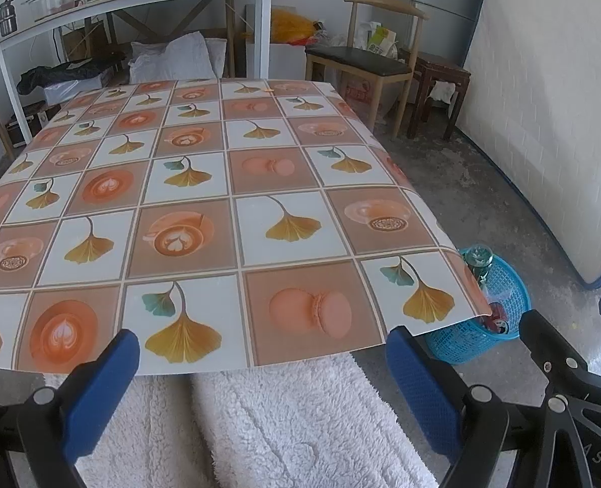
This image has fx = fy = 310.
pixel x=432, y=149-pixel x=240, y=108 closer to camera - Pixel x=240, y=108.
sensor-to-pixel x=219, y=275 distance - 24 cm.
depth at pixel x=453, y=68 - 126 cm.
pixel x=396, y=111 observed depth - 156 cm.
pixel x=465, y=304 camera depth - 24 cm.
dist pixel x=465, y=304 to pixel x=240, y=108 - 44 cm.
line length pixel x=419, y=292 to pixel x=453, y=68 - 154 cm.
